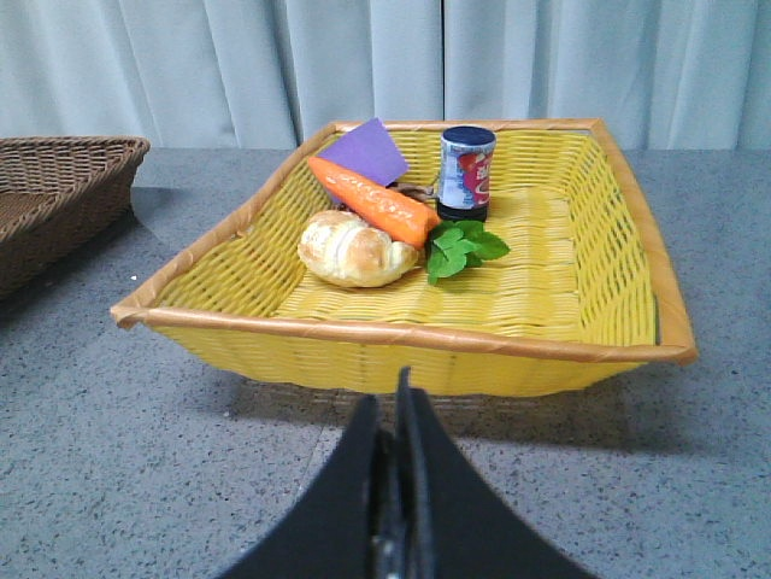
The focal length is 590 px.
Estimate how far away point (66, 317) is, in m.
0.465
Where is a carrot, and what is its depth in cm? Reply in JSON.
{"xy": [407, 220], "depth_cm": 46.7}
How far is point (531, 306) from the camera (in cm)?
41.9
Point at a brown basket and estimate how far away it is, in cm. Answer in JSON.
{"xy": [63, 198], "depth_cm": 50.4}
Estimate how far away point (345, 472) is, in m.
0.084
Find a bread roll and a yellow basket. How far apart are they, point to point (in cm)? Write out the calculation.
Bread roll: at (346, 252), depth ≈ 42.8 cm
Yellow basket: at (582, 306), depth ≈ 40.6 cm
Gap across the image ≈ 16.7 cm
Depth gap = 42.8 - 40.6 = 2.2 cm
Straight-line distance = √(gap across the image² + depth gap²) = √(16.7² + 2.2²) = 16.8 cm
